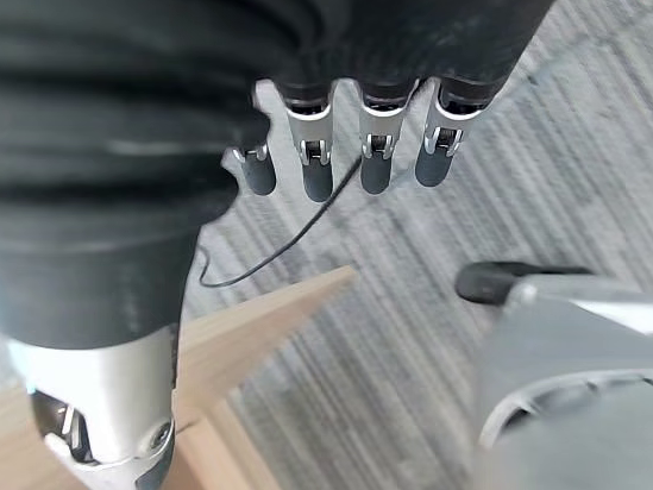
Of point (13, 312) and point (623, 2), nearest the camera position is point (13, 312).
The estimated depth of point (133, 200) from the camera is 48 mm.
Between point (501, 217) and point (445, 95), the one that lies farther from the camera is point (501, 217).
